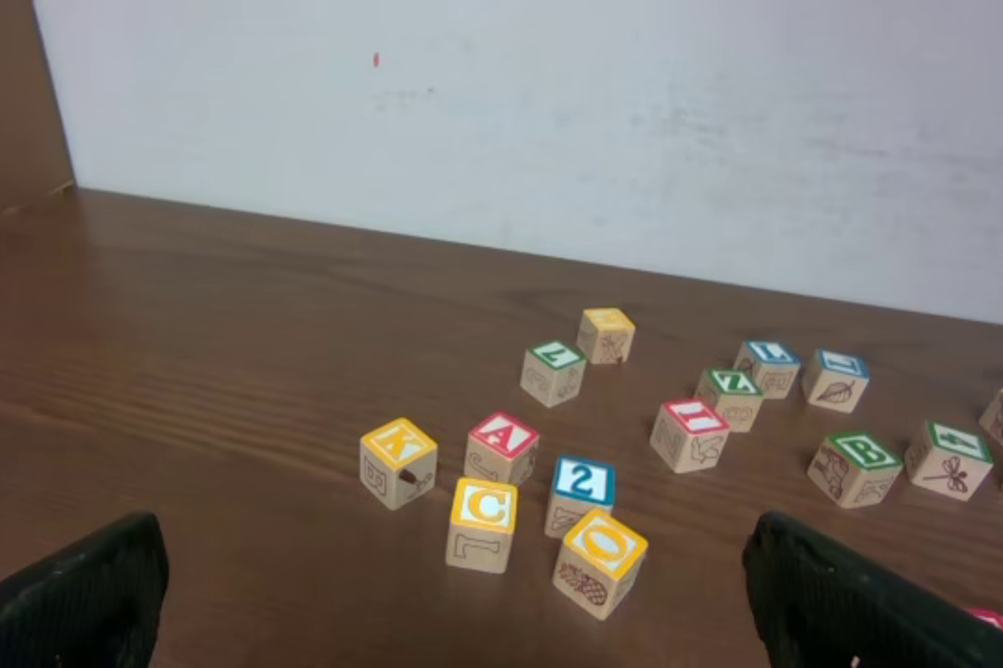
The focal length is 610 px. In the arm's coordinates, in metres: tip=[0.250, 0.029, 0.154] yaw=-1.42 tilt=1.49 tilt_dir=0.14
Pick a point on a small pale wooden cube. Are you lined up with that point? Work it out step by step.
Small pale wooden cube: at (950, 457)
Going straight down, the gripper lands: below the picture
Offset right in the picture ≈ 0.306 m
Offset up in the picture ≈ 0.198 m
Picture right, in the arm's axes = (cos(yaw), sin(yaw)) = (cos(-1.42), sin(-1.42)) = (0.150, -0.989)
Picture up, in the arm's axes = (-sin(yaw), cos(yaw)) = (0.989, 0.150)
Move = offset right · picture right + offset up · picture up = 0.306 · (0.150, -0.989) + 0.198 · (0.989, 0.150) = (0.242, -0.273) m
Target = tip + move = (0.250, 0.029) + (0.242, -0.273) = (0.492, -0.244) m
Length of the move = √(0.242² + (-0.273)²) = 0.365 m
Lined up (within 0.02 m)? 0.365 ≥ 0.02, so no
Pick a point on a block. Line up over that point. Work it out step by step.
Block: at (602, 550)
Going straight down, the gripper lands: below the picture
Offset right in the picture ≈ 0.081 m
Offset up in the picture ≈ 0.116 m
Picture right, in the arm's axes = (cos(yaw), sin(yaw)) = (cos(-1.42), sin(-1.42)) = (0.150, -0.989)
Picture up, in the arm's axes = (-sin(yaw), cos(yaw)) = (0.989, 0.150)
Move = offset right · picture right + offset up · picture up = 0.081 · (0.150, -0.989) + 0.116 · (0.989, 0.150) = (0.127, -0.063) m
Target = tip + move = (0.250, 0.029) + (0.127, -0.063) = (0.377, -0.034) m
Length of the move = √(0.127² + (-0.063)²) = 0.142 m
Lined up before the move (within 0.02 m)? 0.142 ≥ 0.02, so no
